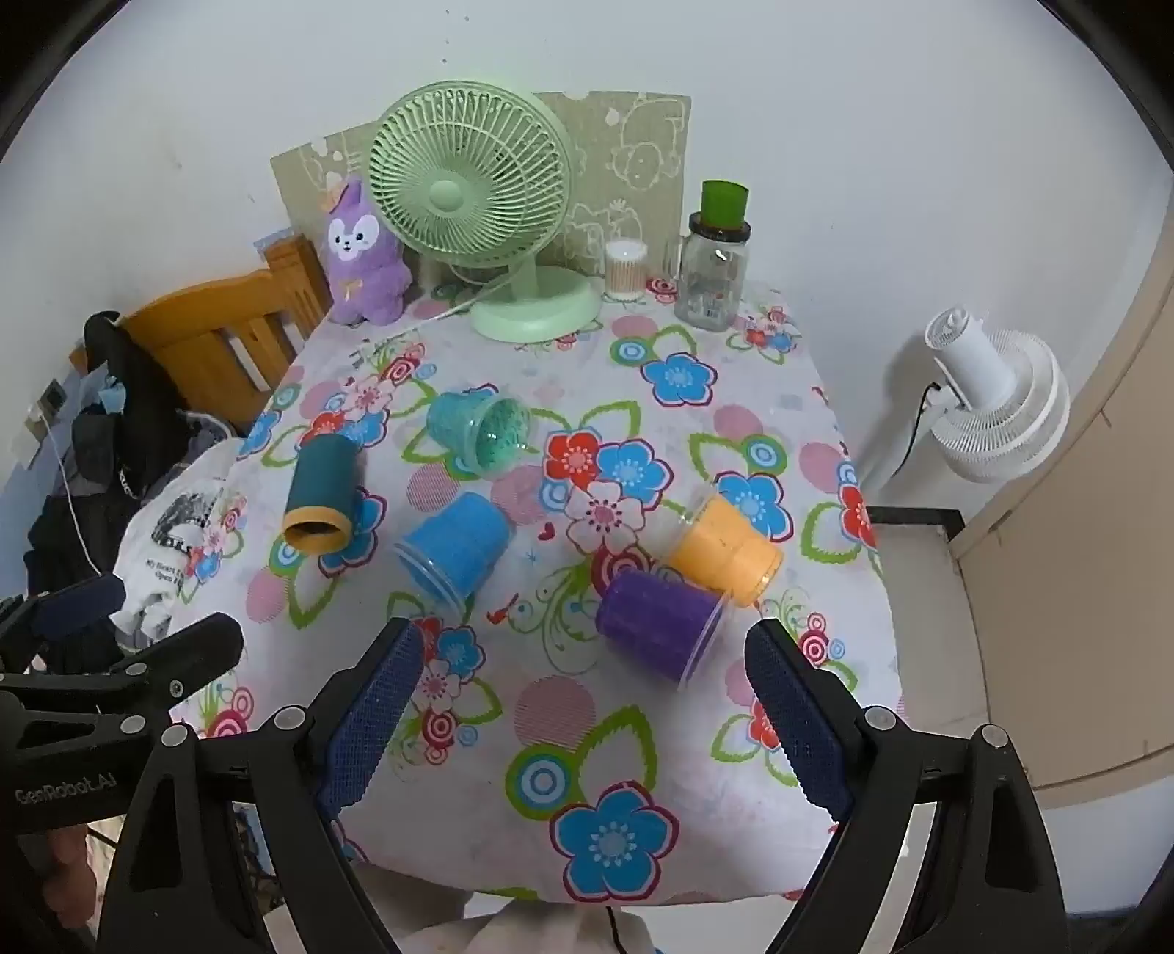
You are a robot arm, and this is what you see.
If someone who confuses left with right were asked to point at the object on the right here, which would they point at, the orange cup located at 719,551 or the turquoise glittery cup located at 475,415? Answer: The turquoise glittery cup
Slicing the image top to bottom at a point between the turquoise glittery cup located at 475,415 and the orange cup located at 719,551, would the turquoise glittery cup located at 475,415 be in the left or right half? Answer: Left
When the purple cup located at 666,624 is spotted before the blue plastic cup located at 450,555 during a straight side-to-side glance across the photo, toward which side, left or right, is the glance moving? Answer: Left
